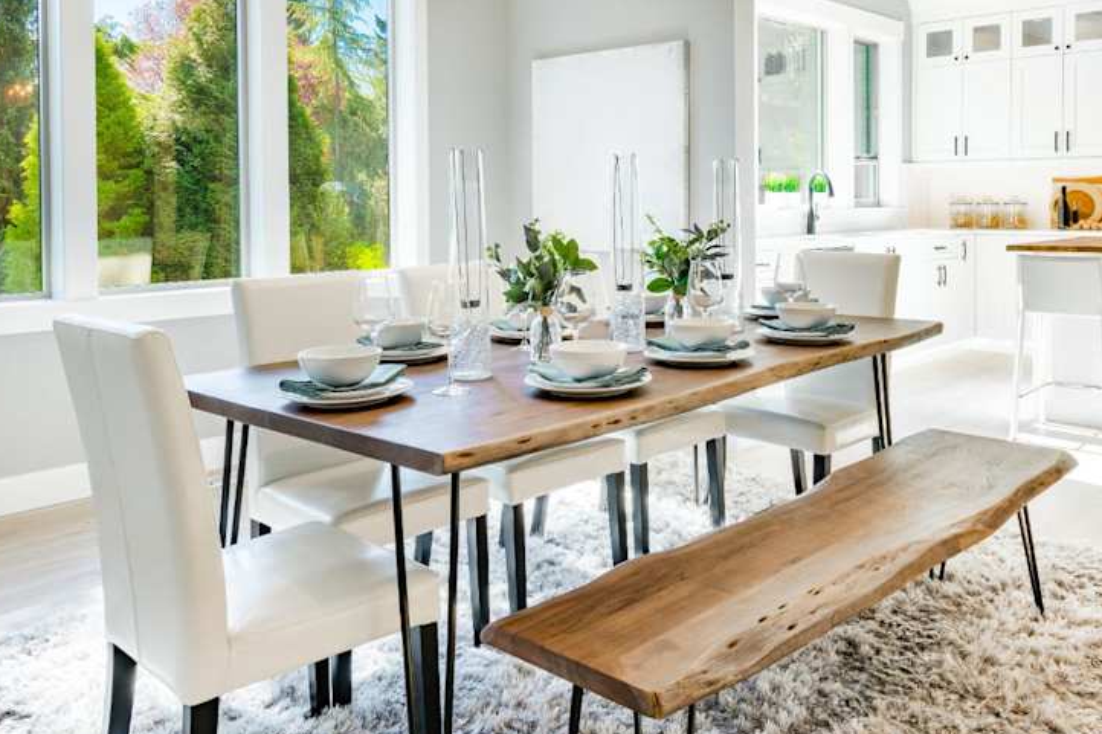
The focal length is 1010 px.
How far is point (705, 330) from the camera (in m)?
2.398
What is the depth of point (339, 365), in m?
2.029
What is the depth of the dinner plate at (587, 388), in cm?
203.9
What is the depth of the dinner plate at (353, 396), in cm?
197.0
